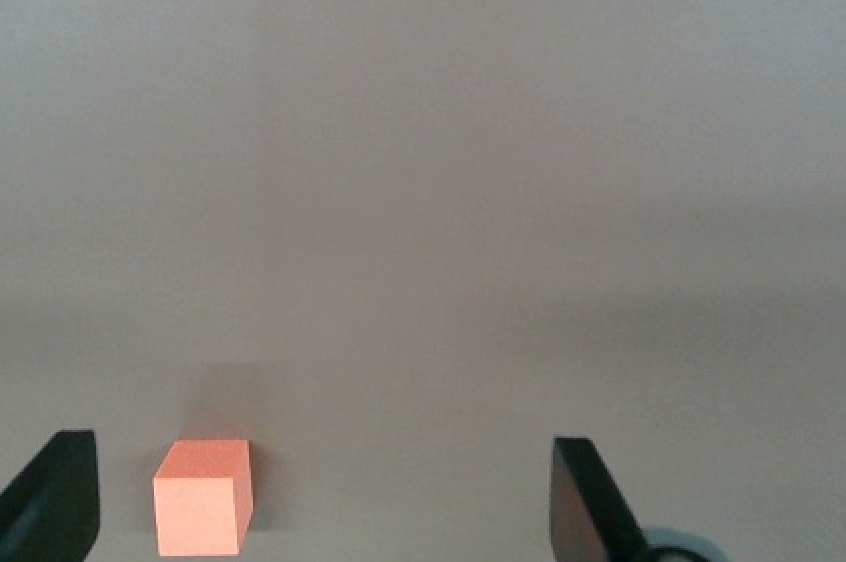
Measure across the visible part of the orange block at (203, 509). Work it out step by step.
Real span ≈ 8.4 cm
Endpoints: (203, 441), (203, 557)
Apparent span = 557 - 441 = 116 px
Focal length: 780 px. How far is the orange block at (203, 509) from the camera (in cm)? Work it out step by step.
Depth = focal length · real span / apparent span = 780 · 8.4 / 116 = 56.5 cm
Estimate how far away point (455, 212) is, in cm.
58.6
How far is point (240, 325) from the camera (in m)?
0.603
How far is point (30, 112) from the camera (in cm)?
57.8
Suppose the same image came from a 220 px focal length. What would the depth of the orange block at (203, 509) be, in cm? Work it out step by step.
Depth = focal length · real span / apparent span = 220 · 8.4 / 116 = 15.9 cm
